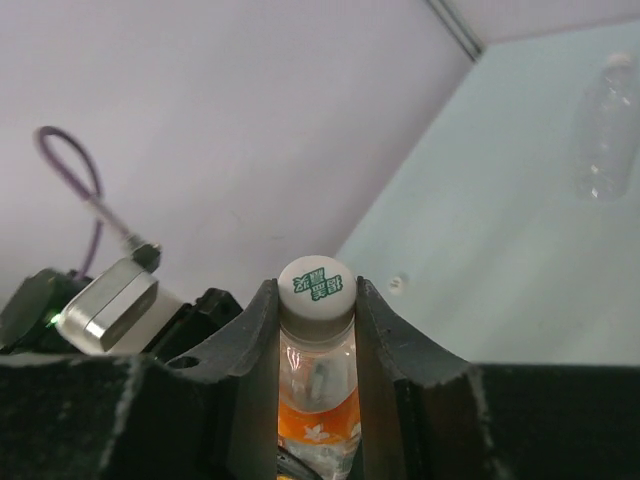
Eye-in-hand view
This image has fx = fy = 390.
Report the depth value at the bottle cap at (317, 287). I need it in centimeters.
13.4 centimeters

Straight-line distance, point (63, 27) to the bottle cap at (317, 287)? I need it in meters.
0.743 meters

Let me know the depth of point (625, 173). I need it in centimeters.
46.7 centimeters

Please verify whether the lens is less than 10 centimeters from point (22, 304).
nope

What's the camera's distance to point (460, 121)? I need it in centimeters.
78.2 centimeters

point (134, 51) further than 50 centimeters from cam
yep

